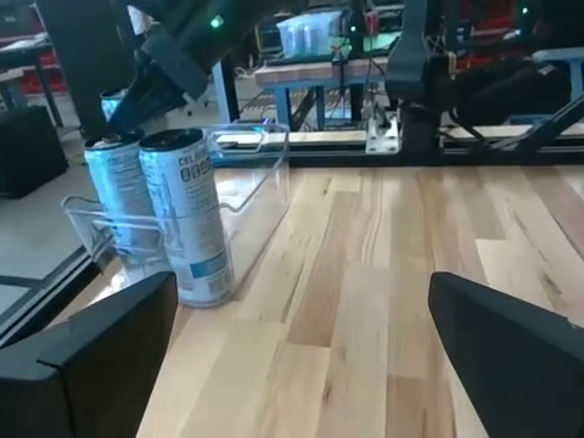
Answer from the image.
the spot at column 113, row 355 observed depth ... 2.8 inches.
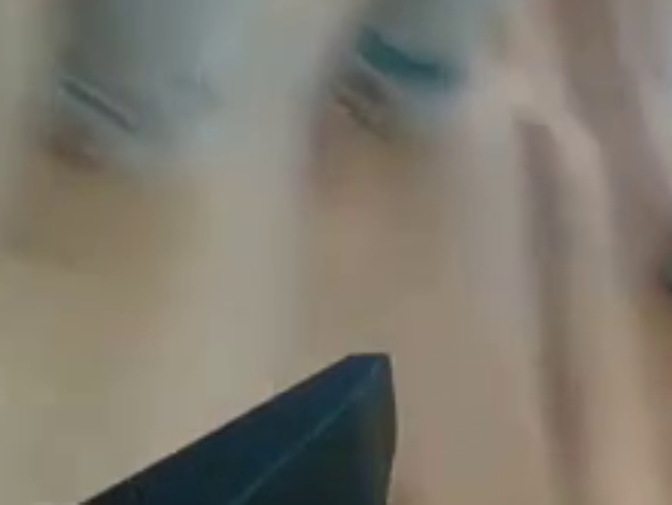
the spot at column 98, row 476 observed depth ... 13.5 inches.
